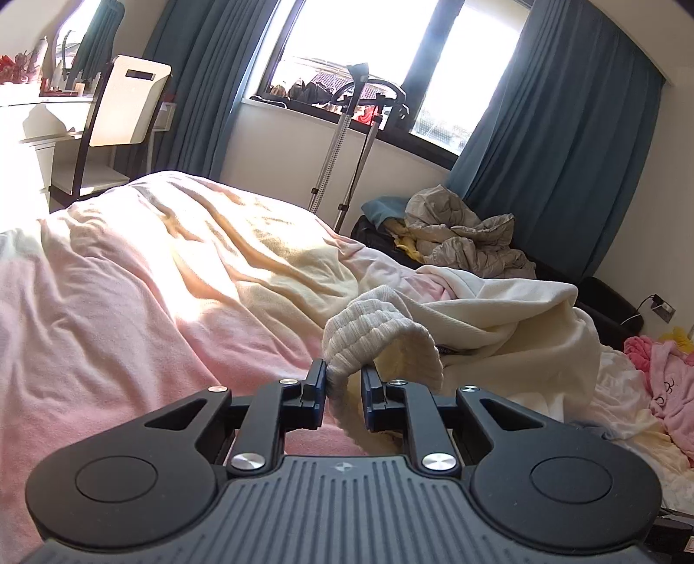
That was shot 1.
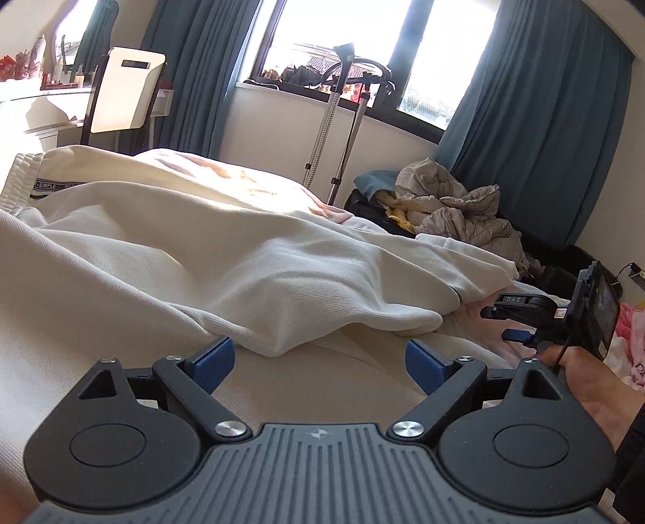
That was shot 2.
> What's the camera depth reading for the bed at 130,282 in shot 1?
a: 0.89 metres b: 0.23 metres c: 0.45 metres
b: 0.23 metres
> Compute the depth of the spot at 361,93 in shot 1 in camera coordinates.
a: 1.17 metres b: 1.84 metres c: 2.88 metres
a: 1.17 metres
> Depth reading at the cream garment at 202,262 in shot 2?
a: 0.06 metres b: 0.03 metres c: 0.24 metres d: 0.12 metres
c: 0.24 metres
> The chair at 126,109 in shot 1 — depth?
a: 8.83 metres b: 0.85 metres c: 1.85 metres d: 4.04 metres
b: 0.85 metres
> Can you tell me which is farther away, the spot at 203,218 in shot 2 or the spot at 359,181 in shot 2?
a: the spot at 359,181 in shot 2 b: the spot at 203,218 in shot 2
a: the spot at 359,181 in shot 2
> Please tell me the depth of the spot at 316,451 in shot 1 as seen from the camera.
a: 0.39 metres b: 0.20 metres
b: 0.20 metres
